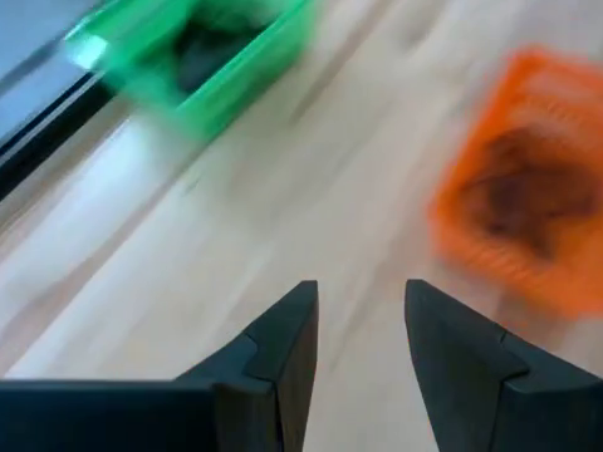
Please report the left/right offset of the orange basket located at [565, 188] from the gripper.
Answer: Right: 15.1 centimeters
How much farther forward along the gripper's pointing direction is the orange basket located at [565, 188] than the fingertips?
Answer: 17.4 centimeters
